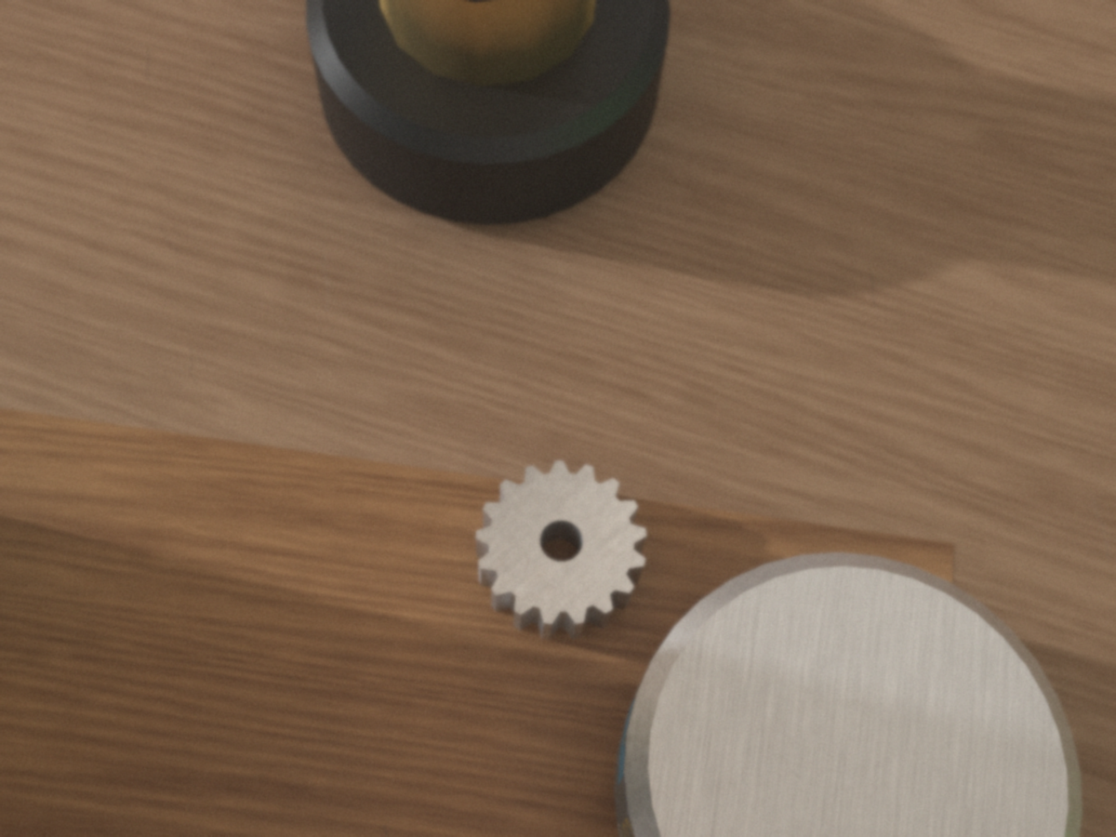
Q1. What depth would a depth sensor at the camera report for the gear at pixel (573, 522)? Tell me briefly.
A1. 319 mm from the camera.

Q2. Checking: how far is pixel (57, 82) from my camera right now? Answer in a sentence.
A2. Its depth is about 370 mm.

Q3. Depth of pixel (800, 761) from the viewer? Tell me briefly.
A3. Around 281 mm.

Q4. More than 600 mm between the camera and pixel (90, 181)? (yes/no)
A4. No

